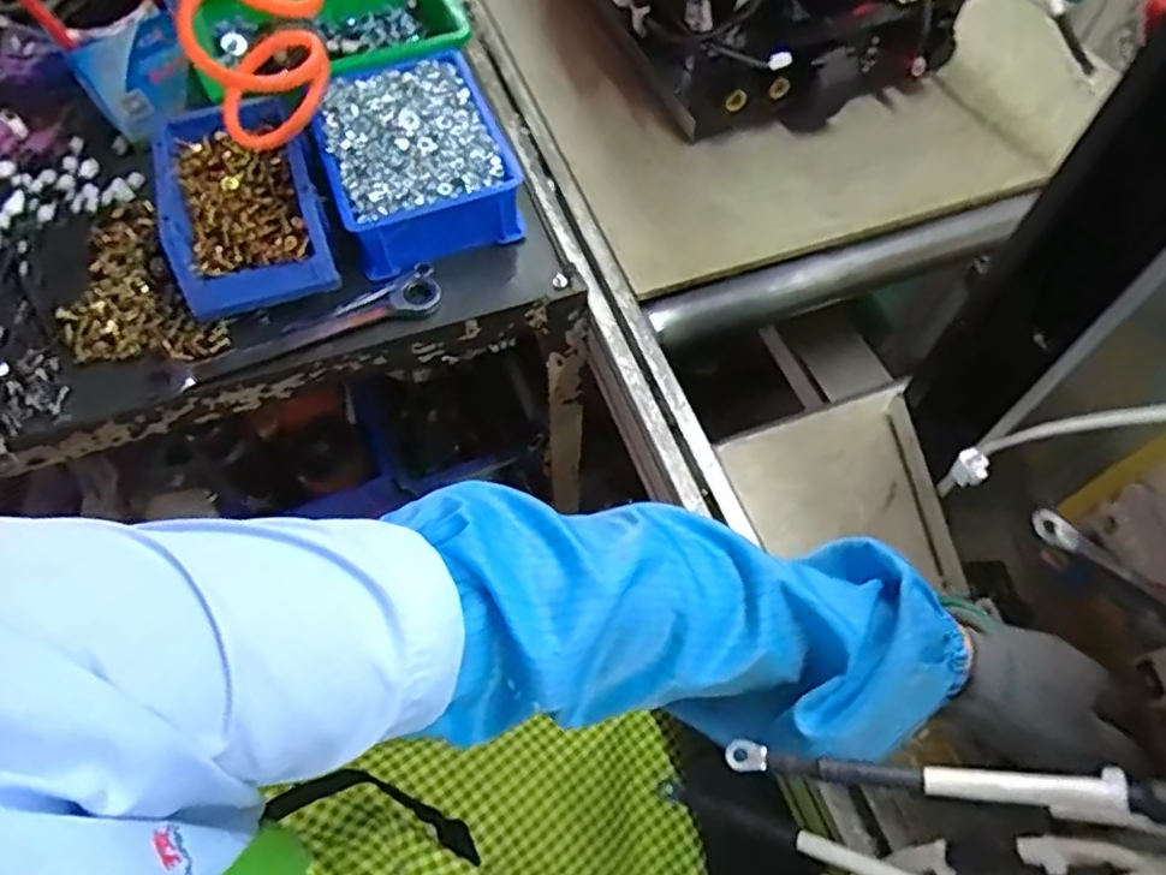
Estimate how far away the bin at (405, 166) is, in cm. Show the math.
Edge pixels: (390, 66), (446, 256)
True size parallel to the image plane ≈ 17.7 cm
Size in pixels = √((446 − 390)² + (256 − 66)²) = 198 px
Focal length ≈ 710 px
Depth = focal length × true size / size in pixels = 710 × 17.7 / 198 = 63.5 cm
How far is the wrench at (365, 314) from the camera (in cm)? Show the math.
Edge pixels: (167, 386), (439, 285)
True size parallel to the image plane ≈ 23.4 cm
Size in pixels = √((439 − 167)² + (386 − 285)²) = 290 px
Depth = focal length × true size / size in pixels = 710 × 23.4 / 290 = 57.3 cm
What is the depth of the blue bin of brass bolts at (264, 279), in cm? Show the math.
Edge pixels: (210, 107), (263, 308)
True size parallel to the image plane ≈ 17.5 cm
Size in pixels = √((263 − 210)² + (308 − 107)²) = 208 px
Depth = focal length × true size / size in pixels = 710 × 17.5 / 208 = 59.7 cm
